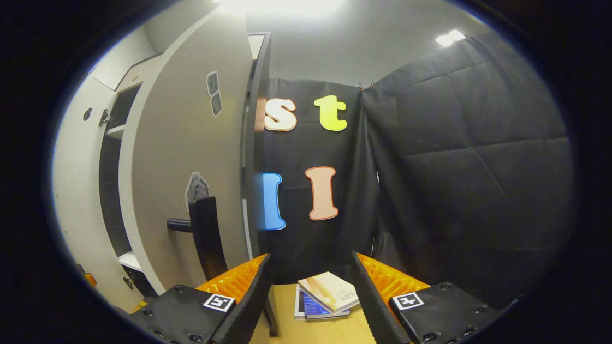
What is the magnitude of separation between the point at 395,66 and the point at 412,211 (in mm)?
1058

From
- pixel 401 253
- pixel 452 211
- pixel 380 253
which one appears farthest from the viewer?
pixel 380 253

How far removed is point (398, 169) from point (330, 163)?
0.355 meters

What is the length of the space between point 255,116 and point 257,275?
302 mm

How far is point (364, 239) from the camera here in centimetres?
88.4

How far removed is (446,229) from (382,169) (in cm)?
50.7

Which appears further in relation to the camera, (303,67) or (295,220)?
(303,67)

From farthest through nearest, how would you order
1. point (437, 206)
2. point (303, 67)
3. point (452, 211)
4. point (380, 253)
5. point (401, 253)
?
point (303, 67) > point (380, 253) > point (401, 253) > point (437, 206) > point (452, 211)

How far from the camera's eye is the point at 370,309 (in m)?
0.064

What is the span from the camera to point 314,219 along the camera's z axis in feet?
2.767

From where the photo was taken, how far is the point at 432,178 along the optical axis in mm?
549

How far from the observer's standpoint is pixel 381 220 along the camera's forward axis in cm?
89.2

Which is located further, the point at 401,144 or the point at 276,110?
the point at 276,110

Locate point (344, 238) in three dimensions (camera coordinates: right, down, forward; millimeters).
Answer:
(214, 421, 897)

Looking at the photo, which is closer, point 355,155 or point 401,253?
point 401,253

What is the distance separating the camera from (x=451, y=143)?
458 mm

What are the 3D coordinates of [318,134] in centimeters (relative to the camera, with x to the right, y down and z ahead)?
(6.5, -23.4, 93.7)

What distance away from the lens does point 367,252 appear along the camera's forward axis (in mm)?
869

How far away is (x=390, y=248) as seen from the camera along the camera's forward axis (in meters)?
0.795

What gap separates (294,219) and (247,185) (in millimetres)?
562

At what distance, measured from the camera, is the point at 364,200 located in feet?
3.057

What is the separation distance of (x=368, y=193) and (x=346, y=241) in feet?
1.106

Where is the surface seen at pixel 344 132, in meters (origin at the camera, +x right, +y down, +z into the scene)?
(0.226, -0.264, 0.989)
